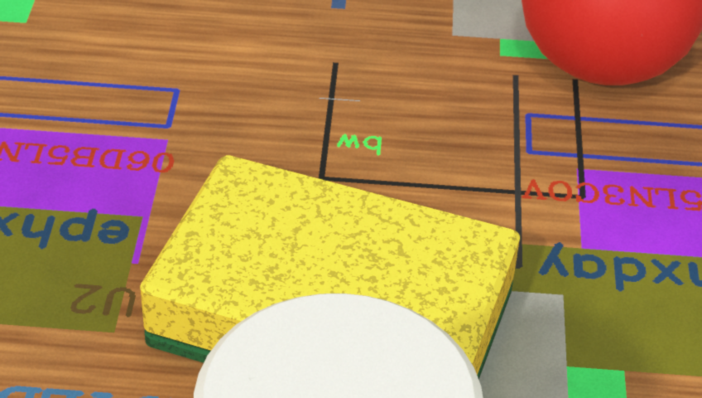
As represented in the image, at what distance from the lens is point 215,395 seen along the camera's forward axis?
0.28 m

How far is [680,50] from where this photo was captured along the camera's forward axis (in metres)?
0.54

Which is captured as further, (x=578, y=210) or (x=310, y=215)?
(x=578, y=210)

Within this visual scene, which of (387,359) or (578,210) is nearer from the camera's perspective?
(387,359)

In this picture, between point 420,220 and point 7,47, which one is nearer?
point 420,220

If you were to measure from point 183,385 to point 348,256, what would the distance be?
0.06 metres

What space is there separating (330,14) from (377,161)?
0.09 metres

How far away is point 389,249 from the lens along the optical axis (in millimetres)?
463

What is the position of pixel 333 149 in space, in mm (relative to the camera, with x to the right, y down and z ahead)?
(-6, -18, 537)

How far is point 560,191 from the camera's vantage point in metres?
0.53

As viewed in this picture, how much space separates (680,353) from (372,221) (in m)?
0.11

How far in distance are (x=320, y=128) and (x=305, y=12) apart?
0.233ft

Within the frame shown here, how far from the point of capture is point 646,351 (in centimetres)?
47.2

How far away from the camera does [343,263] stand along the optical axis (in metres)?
0.46

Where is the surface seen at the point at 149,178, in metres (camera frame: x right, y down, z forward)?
(-0.071, -0.007, 0.523)

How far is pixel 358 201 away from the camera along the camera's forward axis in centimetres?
47.8

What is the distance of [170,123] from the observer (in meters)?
0.55

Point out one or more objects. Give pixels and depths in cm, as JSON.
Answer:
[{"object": "sponge", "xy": [318, 249], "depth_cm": 46.1}]
